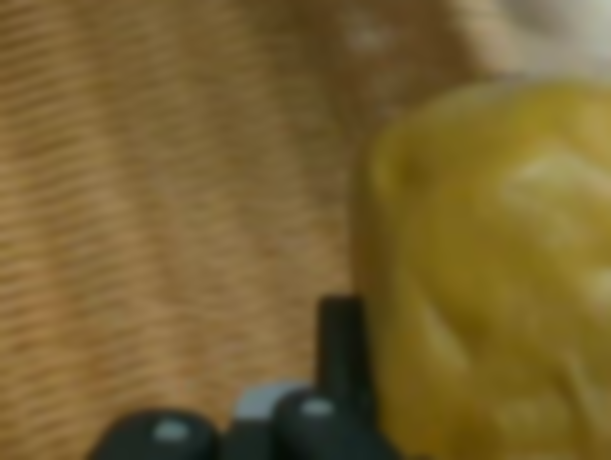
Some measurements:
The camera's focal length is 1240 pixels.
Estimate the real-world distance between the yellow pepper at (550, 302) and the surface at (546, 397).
1.1 cm

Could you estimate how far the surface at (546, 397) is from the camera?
14.2 cm

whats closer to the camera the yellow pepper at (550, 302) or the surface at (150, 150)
the yellow pepper at (550, 302)

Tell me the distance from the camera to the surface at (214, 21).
35.5 cm

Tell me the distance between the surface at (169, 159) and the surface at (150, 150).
0.6 cm

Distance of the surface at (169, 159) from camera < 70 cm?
yes

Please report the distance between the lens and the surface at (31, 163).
35.6 cm

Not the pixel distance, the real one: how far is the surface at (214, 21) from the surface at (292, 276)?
7.7 cm

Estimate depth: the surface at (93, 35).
35.8 cm

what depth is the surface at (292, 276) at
34.3 cm

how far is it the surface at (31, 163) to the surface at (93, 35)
4.1 cm

